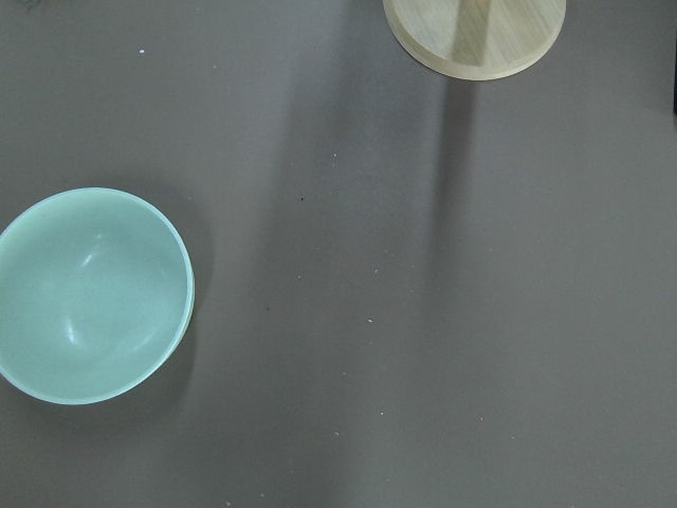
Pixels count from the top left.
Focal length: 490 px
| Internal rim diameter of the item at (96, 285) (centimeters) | 12.9 |
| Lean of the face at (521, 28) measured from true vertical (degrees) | 88 |
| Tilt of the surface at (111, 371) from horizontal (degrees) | 59 |
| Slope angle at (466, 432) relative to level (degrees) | 0 |
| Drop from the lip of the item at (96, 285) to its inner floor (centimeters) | 4.8 |
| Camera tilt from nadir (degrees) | 12 |
